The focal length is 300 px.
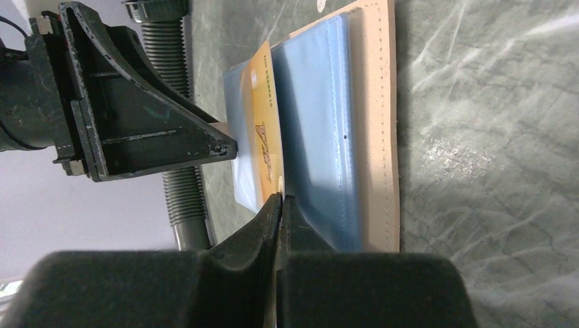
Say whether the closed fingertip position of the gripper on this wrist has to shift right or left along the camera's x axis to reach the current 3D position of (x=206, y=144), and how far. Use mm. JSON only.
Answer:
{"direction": "left", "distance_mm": 53}

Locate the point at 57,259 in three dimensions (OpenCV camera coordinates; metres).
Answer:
(-0.027, 0.011, 0.033)

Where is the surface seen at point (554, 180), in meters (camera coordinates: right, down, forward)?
(0.057, 0.004, 0.064)

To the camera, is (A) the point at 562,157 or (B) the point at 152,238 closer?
(A) the point at 562,157

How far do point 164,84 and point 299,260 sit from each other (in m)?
0.222

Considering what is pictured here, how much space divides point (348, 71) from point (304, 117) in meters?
0.034

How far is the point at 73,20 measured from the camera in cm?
16.0

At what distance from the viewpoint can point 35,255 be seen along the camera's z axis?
0.597 metres

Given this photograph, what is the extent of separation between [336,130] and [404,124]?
0.025 metres

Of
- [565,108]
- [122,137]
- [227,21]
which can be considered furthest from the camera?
[227,21]

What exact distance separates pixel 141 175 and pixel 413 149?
165mm

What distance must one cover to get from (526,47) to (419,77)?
0.028 metres

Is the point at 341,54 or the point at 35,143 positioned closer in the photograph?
the point at 341,54

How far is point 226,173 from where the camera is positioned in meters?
0.289

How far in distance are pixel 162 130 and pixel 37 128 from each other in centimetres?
7.4

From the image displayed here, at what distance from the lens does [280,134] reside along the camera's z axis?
0.143m

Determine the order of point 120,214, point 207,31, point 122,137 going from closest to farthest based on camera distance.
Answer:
point 122,137, point 207,31, point 120,214

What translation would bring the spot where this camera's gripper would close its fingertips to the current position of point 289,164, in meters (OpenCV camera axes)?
(0.003, -0.018, 0.002)

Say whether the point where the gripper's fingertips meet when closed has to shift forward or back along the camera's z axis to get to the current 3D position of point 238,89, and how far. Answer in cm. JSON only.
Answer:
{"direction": "forward", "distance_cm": 4.1}

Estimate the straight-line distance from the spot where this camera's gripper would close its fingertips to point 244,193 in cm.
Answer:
6.5

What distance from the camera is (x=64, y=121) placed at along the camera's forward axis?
0.555 feet

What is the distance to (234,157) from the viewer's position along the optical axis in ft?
0.674

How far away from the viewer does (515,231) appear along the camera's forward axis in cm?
7.2

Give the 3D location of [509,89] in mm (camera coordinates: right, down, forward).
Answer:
(51, -17, 70)

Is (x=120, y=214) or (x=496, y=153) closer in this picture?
(x=496, y=153)

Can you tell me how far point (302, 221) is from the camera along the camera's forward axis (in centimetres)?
10.4

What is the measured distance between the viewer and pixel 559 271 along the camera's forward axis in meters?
0.066
